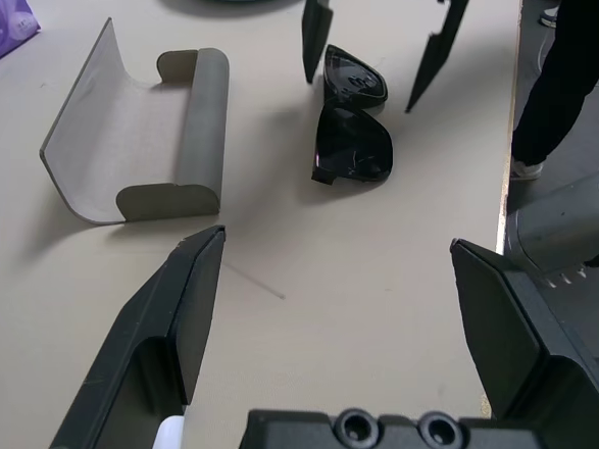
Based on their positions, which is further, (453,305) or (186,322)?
(453,305)

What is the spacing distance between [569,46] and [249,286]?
103.0 centimetres

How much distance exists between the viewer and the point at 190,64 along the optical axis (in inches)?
12.92

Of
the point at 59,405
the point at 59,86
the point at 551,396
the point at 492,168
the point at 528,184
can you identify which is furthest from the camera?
the point at 528,184

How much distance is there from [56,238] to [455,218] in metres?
0.242

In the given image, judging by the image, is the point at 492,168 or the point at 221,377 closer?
the point at 221,377

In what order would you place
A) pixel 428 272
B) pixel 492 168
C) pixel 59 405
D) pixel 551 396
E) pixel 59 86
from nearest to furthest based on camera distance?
pixel 551 396
pixel 59 405
pixel 428 272
pixel 492 168
pixel 59 86

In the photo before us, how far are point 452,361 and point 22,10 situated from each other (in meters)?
0.476

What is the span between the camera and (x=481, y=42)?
1.220 ft

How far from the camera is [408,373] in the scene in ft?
0.611

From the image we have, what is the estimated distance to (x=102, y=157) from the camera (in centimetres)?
27.8

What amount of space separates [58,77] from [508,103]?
38.3 centimetres

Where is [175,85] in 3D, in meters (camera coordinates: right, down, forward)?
(-0.104, -0.117, 0.338)

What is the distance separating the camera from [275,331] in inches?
7.95

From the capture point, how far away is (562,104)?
99.8 cm

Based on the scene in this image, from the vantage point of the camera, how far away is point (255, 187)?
0.265 m

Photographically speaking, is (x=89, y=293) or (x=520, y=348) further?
(x=89, y=293)

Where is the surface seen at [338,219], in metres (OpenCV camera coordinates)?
(0.024, -0.003, 0.246)

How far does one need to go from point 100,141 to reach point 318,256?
174 mm

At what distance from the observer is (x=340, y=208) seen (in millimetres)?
251

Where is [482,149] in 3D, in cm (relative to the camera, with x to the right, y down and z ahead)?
(12.8, -5.3, 28.0)

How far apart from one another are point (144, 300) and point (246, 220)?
162 millimetres

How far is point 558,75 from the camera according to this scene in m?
0.955
